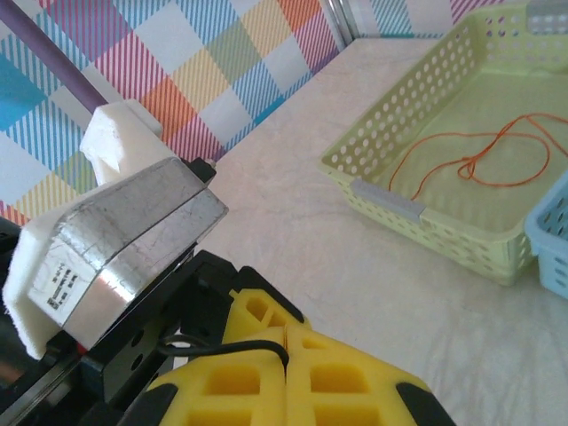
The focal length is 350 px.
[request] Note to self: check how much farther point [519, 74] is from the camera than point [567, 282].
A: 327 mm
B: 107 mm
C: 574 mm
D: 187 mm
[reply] D
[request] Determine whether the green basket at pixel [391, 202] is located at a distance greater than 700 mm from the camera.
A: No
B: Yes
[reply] A
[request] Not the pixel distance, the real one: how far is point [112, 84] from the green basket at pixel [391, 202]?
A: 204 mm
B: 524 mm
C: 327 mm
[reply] B
